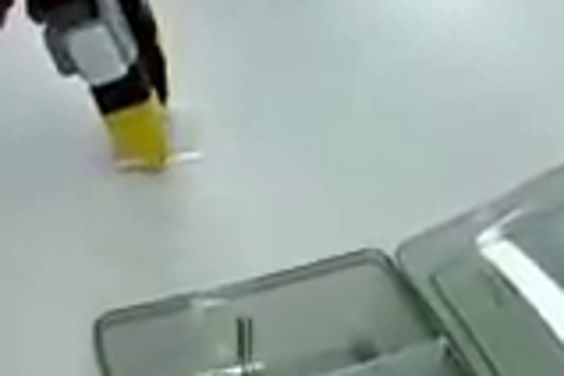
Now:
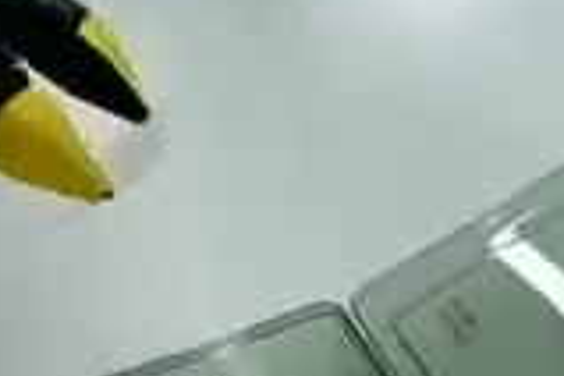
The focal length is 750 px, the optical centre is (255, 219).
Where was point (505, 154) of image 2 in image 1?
[535, 141]
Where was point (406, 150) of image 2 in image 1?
[441, 128]
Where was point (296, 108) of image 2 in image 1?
[335, 79]
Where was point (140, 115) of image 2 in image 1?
moved
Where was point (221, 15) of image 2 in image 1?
out of view
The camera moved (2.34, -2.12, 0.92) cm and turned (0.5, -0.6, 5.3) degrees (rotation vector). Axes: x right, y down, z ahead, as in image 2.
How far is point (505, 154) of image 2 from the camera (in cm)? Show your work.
Match in image 1: (535, 141)
Lens distortion: too large to triangulate
Depth by eye: about 42.2 cm
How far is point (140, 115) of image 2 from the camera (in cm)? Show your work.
Match in image 1: it moved, so can't triangulate
Depth by eye: about 29.4 cm
